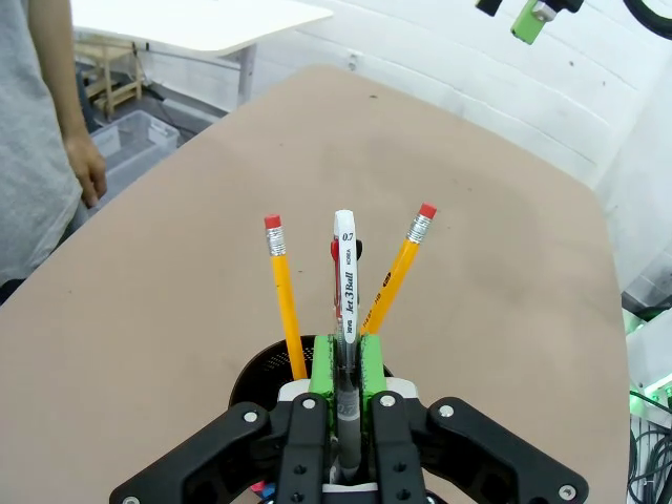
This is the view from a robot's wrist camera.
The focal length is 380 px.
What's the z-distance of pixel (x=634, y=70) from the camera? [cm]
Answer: 100.0 cm
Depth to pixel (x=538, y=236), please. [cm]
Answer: 44.3 cm
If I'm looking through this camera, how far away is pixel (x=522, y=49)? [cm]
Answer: 118.9 cm
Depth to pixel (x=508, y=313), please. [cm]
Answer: 34.8 cm
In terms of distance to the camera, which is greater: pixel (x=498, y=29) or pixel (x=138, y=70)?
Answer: Pixel (x=138, y=70)
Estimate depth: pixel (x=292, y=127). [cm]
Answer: 48.0 cm
